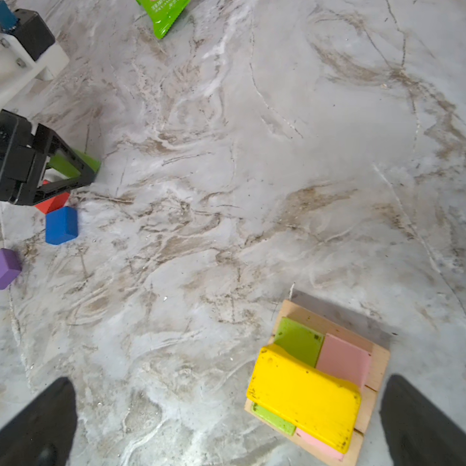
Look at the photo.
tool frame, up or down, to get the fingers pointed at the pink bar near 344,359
The gripper should go down.
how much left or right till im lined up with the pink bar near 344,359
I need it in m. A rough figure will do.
Estimate: 0.07 meters to the right.
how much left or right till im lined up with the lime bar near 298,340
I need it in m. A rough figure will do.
Estimate: 0.05 meters to the right.
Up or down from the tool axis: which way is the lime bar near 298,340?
Move the gripper down.
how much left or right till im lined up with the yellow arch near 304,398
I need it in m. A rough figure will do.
Estimate: 0.04 meters to the right.
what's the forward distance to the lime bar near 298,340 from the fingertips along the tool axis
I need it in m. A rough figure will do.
About 0.09 meters along the axis.
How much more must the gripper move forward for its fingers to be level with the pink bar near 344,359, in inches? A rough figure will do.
Something like 3 inches.
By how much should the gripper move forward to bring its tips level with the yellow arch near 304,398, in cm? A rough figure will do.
The yellow arch near 304,398 is 5 centimeters ahead.
